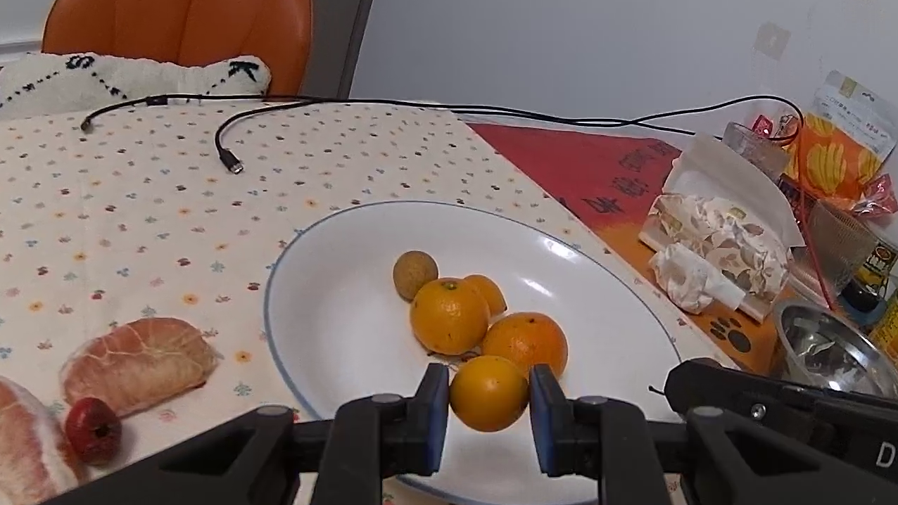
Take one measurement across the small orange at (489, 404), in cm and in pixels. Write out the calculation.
Actual span ≈ 2.2 cm
Endpoints: (489, 355), (489, 432)
Apparent span = 432 - 355 = 77 px
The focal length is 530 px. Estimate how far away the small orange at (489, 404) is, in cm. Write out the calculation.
Depth = focal length * actual span / apparent span = 530 * 2.2 / 77 = 15.1 cm
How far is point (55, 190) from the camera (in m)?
0.261
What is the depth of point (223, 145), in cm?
38.3
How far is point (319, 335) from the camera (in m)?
0.232
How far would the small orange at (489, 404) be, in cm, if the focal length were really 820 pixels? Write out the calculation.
Depth = focal length * actual span / apparent span = 820 * 2.2 / 77 = 23.4 cm
